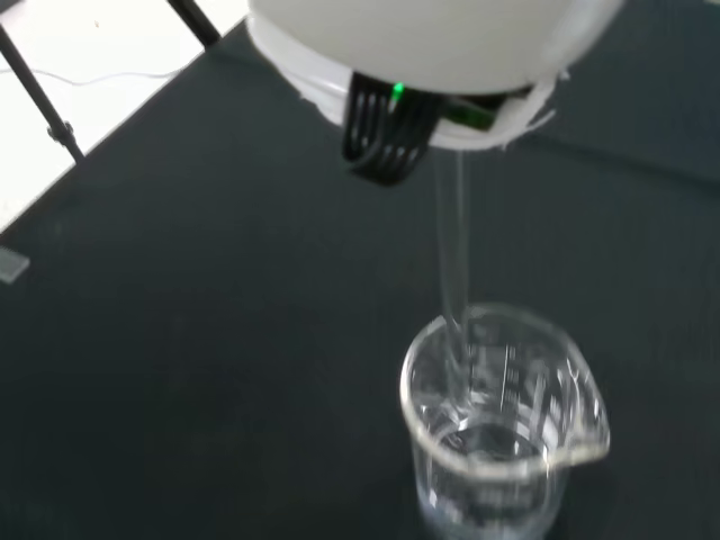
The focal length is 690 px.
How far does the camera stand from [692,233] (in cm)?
40.4

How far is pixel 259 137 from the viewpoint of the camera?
499 millimetres

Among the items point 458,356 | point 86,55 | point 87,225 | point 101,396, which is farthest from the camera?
point 86,55

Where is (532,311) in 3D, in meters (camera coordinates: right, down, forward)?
(0.093, 0.022, 0.380)

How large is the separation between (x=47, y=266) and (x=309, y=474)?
227 millimetres

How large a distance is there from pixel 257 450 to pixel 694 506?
0.664ft

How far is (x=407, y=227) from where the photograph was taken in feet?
1.41

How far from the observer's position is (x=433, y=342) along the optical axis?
26.7 centimetres

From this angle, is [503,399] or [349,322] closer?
[503,399]

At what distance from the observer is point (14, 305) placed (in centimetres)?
42.0

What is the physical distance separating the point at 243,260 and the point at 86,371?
10.9cm

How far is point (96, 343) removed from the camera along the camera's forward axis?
1.295 ft

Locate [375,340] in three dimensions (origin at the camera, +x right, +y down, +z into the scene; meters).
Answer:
(0.007, 0.038, 0.377)

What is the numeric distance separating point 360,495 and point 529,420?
86 mm

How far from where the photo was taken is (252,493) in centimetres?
32.8

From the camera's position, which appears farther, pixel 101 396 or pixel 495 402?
pixel 101 396

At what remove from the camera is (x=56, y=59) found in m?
1.86
